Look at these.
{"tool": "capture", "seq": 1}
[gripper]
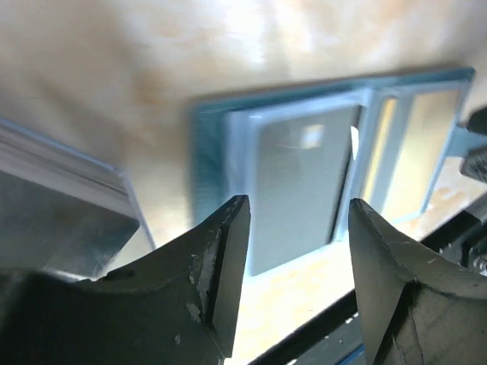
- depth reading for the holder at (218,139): 14.6 cm
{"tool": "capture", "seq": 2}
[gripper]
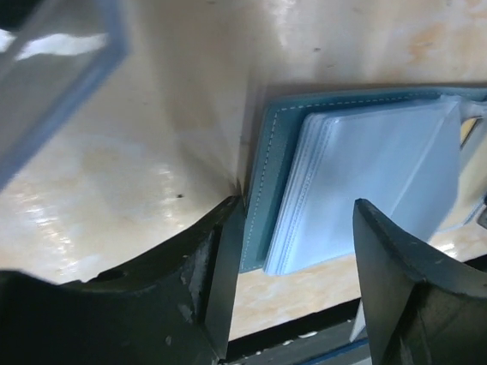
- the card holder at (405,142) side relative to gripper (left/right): right
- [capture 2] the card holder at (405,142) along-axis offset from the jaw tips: 2.3 cm
